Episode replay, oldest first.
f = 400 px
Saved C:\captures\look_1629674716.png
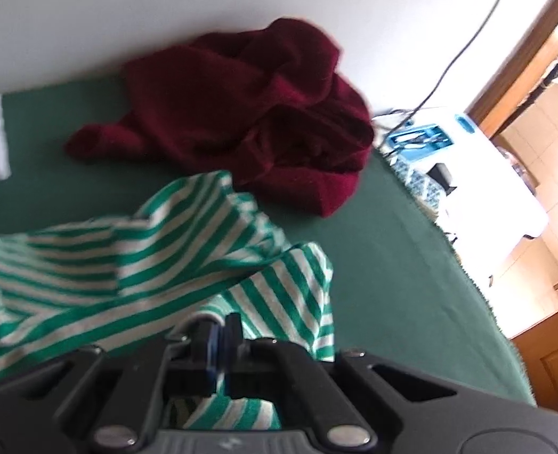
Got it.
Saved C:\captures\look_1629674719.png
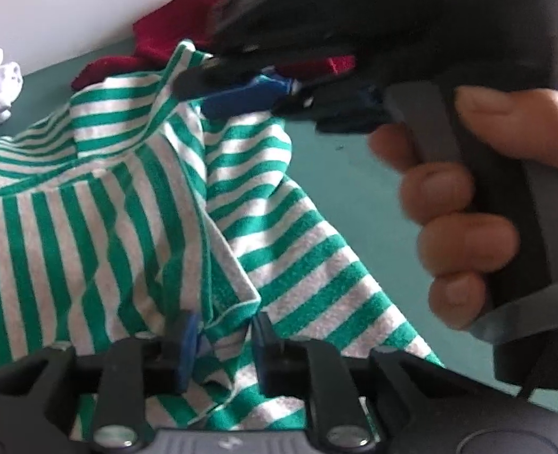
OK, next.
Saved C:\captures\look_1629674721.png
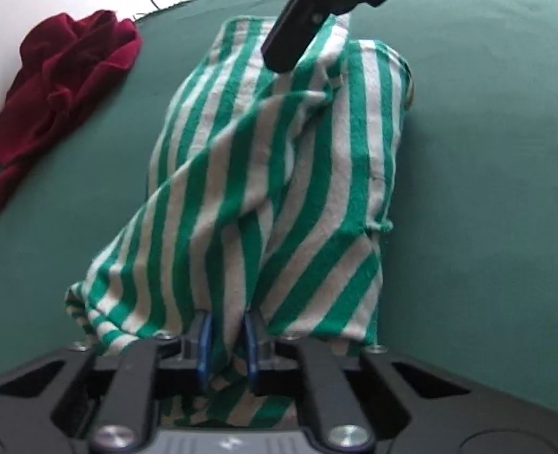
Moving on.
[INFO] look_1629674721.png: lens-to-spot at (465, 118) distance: 9.9 in
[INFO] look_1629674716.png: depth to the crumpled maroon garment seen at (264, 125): 17.2 in
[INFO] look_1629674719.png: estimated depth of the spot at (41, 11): 15.6 in
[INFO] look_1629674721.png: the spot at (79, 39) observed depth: 19.3 in
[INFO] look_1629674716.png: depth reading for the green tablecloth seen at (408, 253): 18.7 in
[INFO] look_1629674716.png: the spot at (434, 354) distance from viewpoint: 15.8 in
